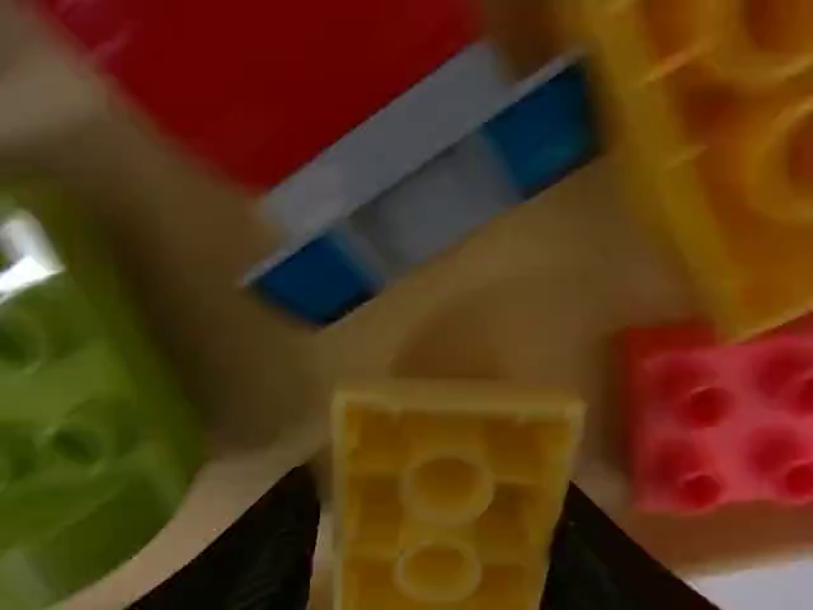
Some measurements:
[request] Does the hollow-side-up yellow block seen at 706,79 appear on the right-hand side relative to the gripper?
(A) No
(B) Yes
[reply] B
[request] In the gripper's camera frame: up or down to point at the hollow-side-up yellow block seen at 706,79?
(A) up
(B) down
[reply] A
